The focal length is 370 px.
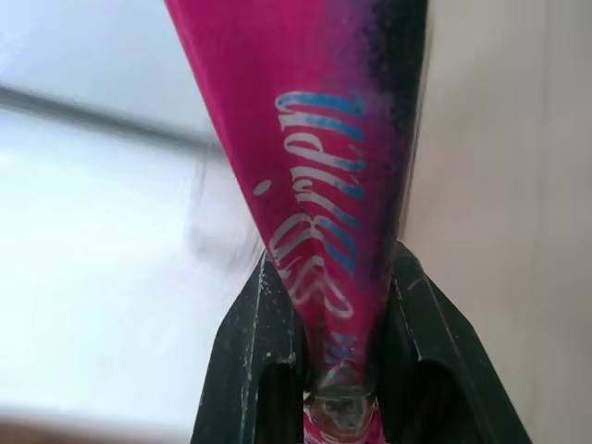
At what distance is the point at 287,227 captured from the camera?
0.188ft

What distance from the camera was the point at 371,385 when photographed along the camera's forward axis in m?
0.07

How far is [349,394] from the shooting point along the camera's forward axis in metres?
0.07

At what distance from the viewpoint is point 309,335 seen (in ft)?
0.22

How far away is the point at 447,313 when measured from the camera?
0.06 metres

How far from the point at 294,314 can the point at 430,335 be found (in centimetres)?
2.3

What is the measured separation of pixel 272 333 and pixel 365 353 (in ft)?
0.06

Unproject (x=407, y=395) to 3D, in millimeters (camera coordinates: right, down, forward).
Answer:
(18, 29, 60)

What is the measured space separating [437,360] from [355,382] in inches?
0.68

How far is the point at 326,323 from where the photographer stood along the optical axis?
0.06m

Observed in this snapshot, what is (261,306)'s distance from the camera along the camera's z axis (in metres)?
0.06

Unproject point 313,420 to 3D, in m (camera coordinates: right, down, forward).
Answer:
(0.003, 0.041, 0.075)

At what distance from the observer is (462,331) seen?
61mm

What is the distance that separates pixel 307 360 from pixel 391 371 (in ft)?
0.05

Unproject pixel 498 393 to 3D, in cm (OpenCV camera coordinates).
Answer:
(3.2, 2.7, 5.6)

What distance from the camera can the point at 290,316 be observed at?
0.206 ft

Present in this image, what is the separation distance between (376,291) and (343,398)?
24mm
